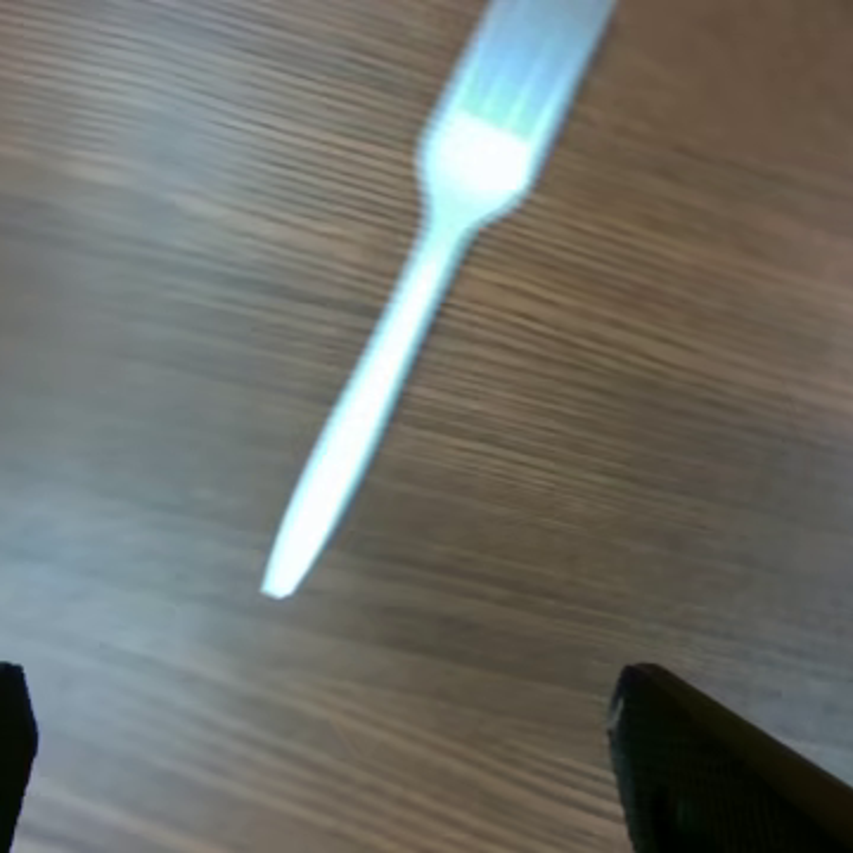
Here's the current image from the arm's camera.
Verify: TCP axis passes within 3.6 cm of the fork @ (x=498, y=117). no
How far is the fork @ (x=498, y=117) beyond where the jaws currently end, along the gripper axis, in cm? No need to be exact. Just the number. 14
